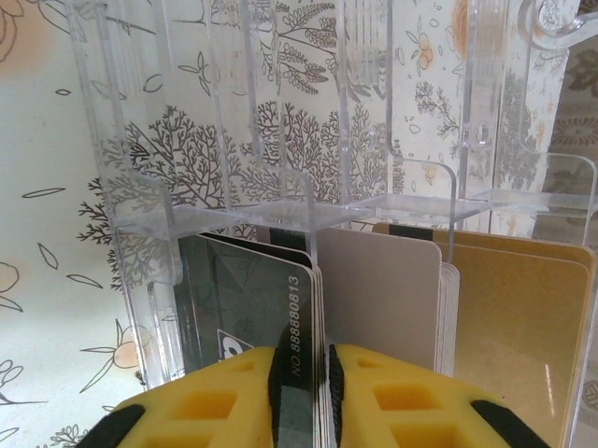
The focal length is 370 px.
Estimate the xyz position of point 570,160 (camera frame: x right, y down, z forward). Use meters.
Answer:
(0.305, -0.072, 0.409)

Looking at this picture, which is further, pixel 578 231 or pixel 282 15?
pixel 578 231

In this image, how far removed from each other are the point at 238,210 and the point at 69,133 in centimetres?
5.6

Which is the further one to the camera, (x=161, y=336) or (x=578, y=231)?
(x=578, y=231)

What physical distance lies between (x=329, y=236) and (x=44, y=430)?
3.85 inches

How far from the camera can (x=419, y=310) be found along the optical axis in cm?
8.2

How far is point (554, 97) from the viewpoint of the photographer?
0.356m

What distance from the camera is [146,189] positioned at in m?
0.111

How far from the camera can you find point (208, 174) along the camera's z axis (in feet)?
0.406

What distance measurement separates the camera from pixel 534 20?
0.956ft

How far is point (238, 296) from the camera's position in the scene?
0.095 metres

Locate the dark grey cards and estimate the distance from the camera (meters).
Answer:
(243, 299), 0.095 meters

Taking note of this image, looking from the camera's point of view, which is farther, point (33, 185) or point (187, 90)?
point (187, 90)

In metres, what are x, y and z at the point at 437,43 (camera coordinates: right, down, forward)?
(0.076, -0.101, 0.203)

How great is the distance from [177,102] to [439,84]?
0.527ft

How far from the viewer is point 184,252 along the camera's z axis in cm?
10.9

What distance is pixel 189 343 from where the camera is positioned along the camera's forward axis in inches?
4.66

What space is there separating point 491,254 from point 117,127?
10.9 centimetres
